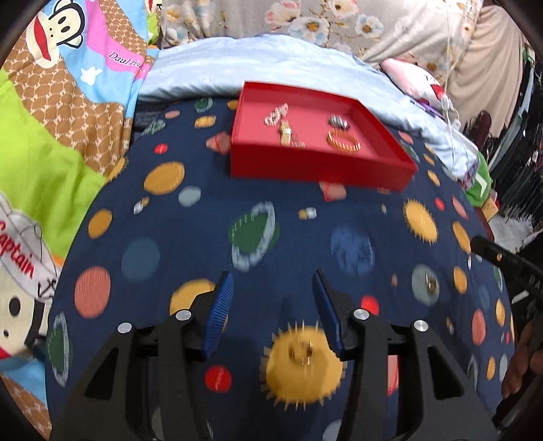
The distance from the camera to the spot at pixel (136,158) comes out to 24.0cm.
Of the spot at pixel (143,89) and the spot at pixel (309,210), the more remote from the camera is the spot at pixel (143,89).
The range from the camera to the spot at pixel (297,381) is 12.0cm.
The spot at pixel (307,120) sits deeper in the scene than the spot at pixel (122,197), by 15.7cm.
The picture puts the spot at pixel (143,209) at a depth of 19.1cm.
Measured in 3D, the distance from the spot at pixel (143,89) to the spot at pixel (297,381) is 53.7cm.
The vector from the spot at pixel (309,210) to the spot at pixel (122,197) has a length of 21.5cm.
